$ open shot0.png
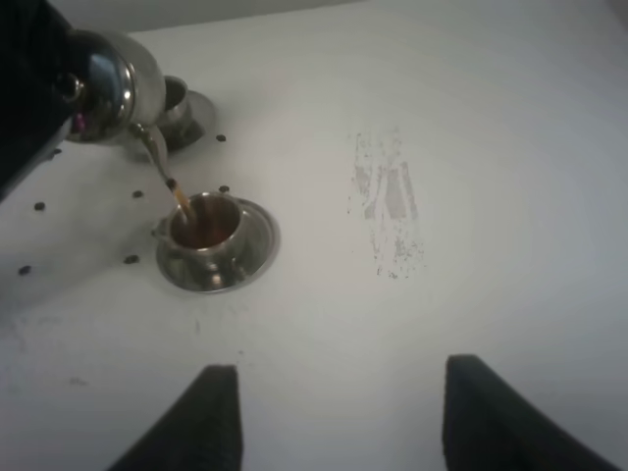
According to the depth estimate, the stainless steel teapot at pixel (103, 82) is 342 millimeters from the camera.
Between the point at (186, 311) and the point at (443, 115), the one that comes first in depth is the point at (186, 311).
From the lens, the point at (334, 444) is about 360 millimeters away.
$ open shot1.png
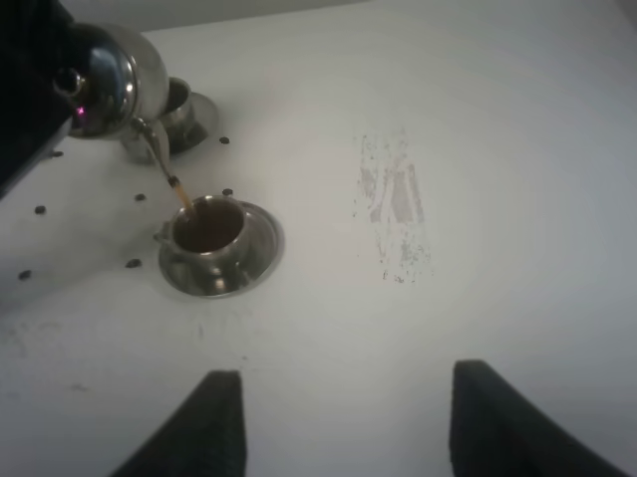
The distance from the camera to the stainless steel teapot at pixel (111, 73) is 347 millimeters.
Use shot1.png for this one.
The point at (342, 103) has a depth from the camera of 575 millimeters.
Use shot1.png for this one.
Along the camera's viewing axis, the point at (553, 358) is 382 millimeters out.
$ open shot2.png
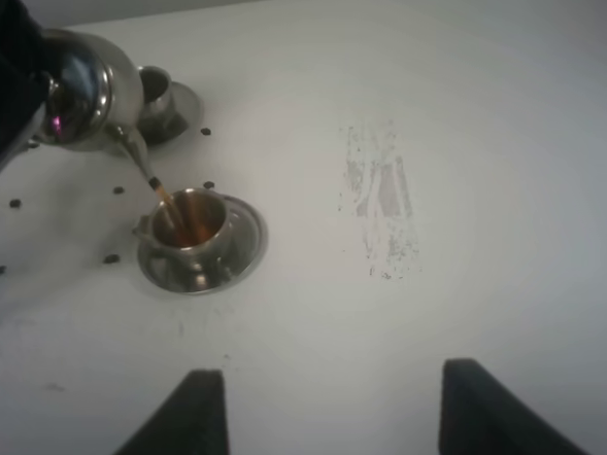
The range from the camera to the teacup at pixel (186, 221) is 453 millimeters.
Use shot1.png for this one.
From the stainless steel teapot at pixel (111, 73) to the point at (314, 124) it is 242 millimeters.
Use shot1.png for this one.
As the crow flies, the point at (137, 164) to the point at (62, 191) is 69 millimeters.
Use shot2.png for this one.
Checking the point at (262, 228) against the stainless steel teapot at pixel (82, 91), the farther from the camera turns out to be the point at (262, 228).
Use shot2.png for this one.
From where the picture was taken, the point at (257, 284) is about 443 millimeters away.
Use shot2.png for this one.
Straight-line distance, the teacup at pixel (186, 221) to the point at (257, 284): 70 millimeters.
